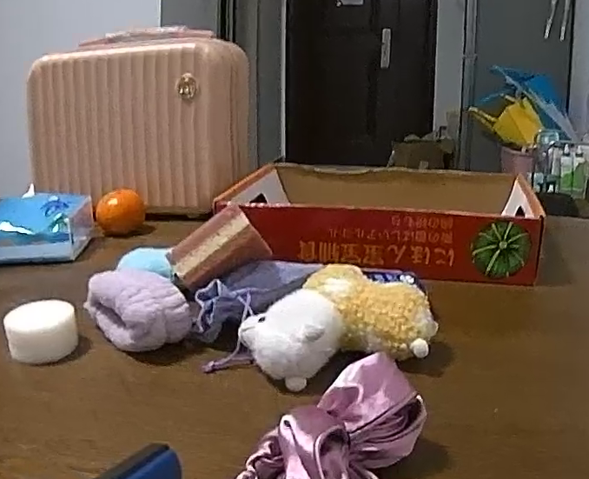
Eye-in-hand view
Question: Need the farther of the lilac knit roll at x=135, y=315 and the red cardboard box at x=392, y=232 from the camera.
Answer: The red cardboard box

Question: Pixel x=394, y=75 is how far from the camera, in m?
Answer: About 4.958m

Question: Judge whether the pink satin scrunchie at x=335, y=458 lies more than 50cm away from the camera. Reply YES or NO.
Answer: NO

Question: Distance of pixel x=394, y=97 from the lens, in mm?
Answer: About 5008mm

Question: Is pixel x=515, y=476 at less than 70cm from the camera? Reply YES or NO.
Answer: YES

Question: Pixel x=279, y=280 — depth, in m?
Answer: About 0.521m

